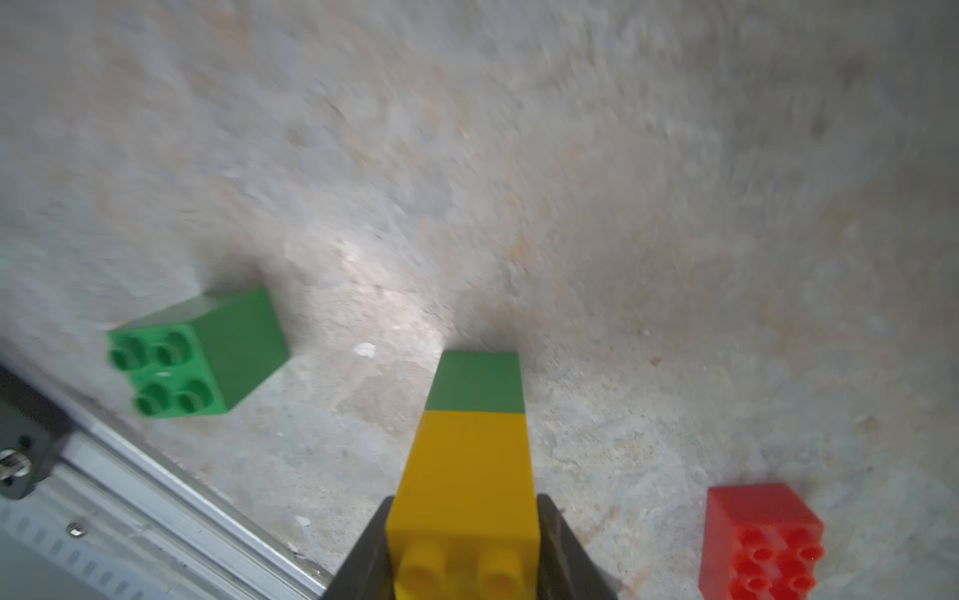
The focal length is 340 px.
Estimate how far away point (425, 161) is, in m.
0.116
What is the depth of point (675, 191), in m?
0.111
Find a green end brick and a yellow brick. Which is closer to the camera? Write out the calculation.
Green end brick: at (195, 355), depth ≈ 10.8 cm
Yellow brick: at (461, 523), depth ≈ 7.3 cm
Depths: 7.3 < 10.8
Closer: yellow brick
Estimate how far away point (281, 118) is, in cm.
11.6
